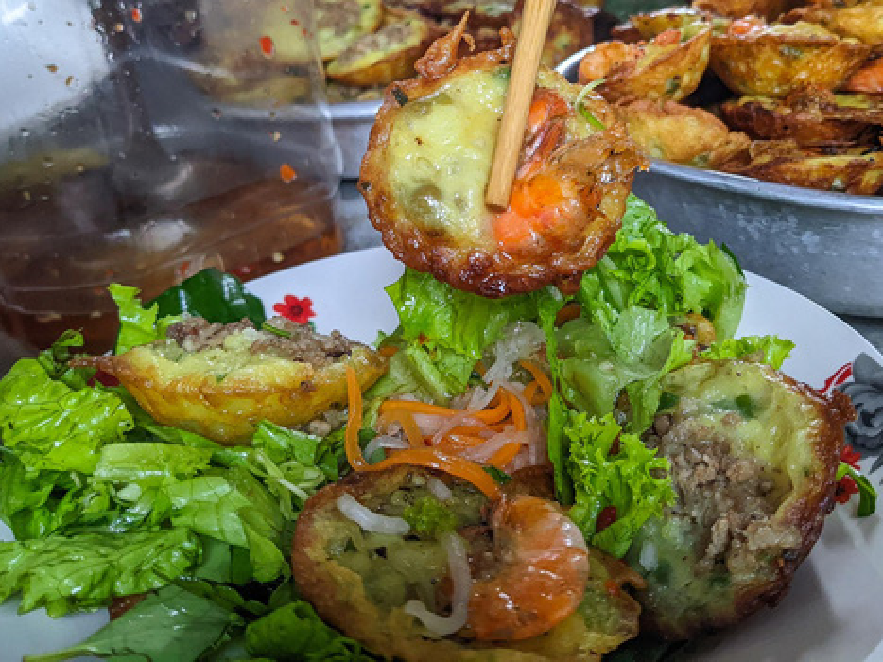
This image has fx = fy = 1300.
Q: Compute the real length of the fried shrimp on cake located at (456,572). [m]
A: 0.071 m.
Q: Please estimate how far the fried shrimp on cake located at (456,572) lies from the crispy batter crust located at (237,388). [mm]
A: 79 mm.
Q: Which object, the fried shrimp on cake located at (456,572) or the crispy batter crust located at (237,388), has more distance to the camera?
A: The crispy batter crust.
